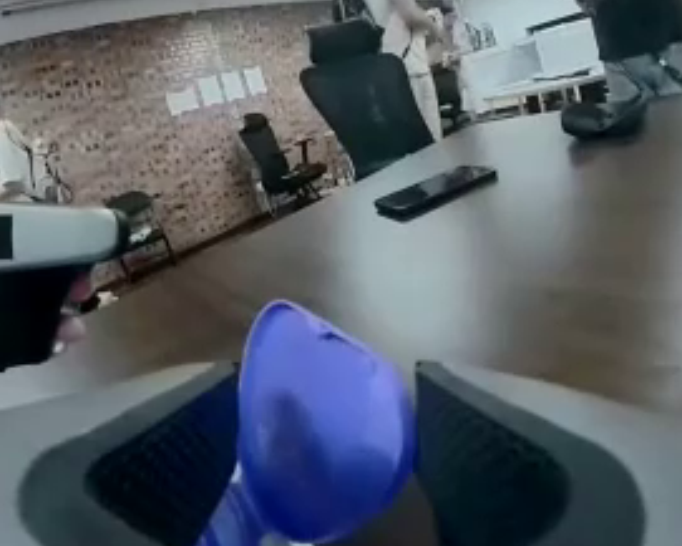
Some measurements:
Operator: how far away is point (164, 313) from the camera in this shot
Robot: 0.4 m.
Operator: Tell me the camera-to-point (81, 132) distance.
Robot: 2.8 m.
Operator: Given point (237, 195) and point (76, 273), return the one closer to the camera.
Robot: Point (76, 273).
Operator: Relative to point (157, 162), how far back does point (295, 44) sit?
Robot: 0.8 m.
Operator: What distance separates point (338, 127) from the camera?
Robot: 1.3 m.
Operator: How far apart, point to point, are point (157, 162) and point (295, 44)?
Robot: 2.3 m.
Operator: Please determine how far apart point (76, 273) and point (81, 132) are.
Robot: 3.6 m.
